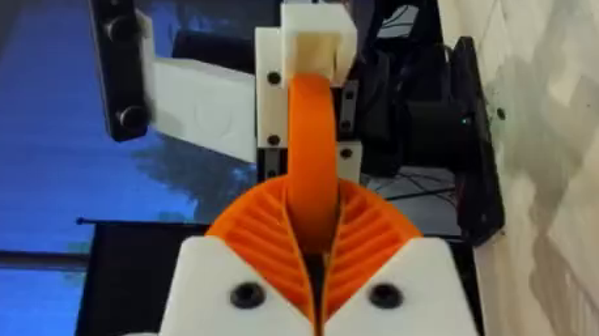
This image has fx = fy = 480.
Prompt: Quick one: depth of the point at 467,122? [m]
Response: 0.426 m or so.

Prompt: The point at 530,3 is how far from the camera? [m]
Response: Looks like 0.358 m.

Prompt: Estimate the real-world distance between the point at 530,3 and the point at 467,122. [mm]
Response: About 110 mm apart.

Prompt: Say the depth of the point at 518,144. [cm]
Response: 36.9 cm or so.

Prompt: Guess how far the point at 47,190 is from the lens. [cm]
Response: The depth is 248.8 cm.

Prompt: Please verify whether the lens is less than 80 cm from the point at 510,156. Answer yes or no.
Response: yes

